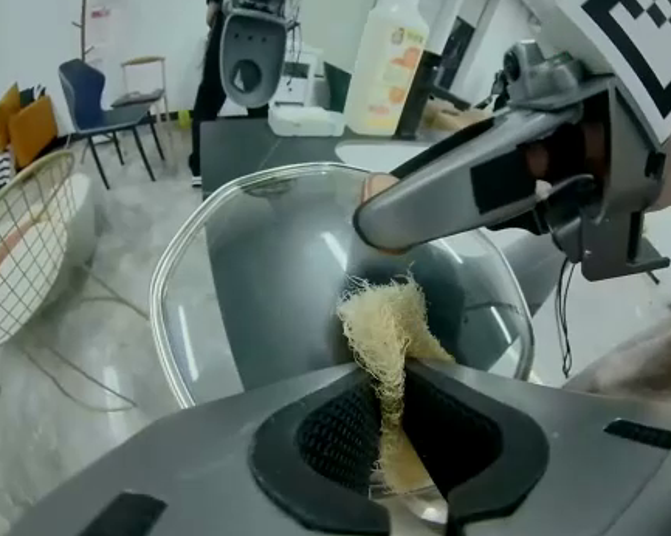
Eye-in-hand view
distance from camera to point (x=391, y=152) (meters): 0.382
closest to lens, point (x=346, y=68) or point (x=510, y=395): point (x=510, y=395)
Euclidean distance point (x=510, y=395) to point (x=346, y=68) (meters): 3.471
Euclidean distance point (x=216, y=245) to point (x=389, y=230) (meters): 0.153
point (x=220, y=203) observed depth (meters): 0.215
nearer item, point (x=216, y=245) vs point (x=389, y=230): point (x=389, y=230)
